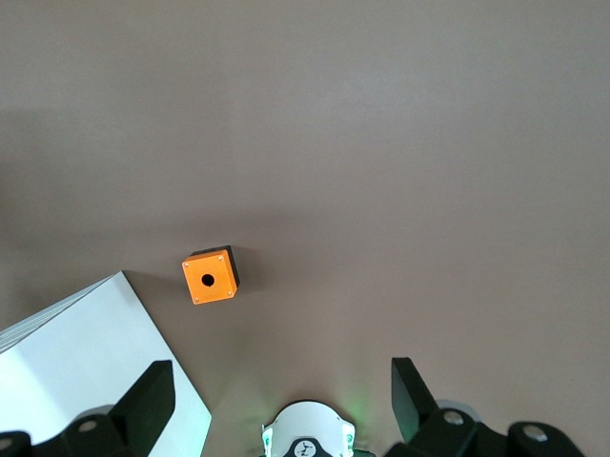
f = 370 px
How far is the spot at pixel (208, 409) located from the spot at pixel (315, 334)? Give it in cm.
27.8 centimetres
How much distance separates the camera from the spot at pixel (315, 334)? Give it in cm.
70.5 centimetres
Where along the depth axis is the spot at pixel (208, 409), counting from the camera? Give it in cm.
74.6 centimetres
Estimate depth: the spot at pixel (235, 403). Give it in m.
0.742 metres
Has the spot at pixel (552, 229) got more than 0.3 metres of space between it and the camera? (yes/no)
Yes
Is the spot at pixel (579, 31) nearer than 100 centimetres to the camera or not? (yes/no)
Yes
